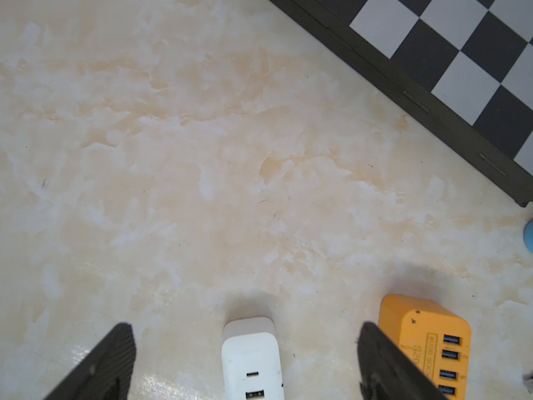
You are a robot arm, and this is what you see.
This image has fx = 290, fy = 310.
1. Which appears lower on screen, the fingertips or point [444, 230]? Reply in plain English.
The fingertips are lower in the picture.
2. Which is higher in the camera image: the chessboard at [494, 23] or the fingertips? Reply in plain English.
The chessboard at [494, 23] is higher in the camera image.
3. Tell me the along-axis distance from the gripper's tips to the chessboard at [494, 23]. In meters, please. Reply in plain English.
That'd be 0.167 metres.
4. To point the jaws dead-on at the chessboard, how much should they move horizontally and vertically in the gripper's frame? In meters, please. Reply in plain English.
0.174 metres to the right and 0.084 metres up to line up with the chessboard.
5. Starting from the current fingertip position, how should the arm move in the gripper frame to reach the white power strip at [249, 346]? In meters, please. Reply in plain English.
It's 0.002 metres to the right, 0.100 metres down and 0.067 metres forward.
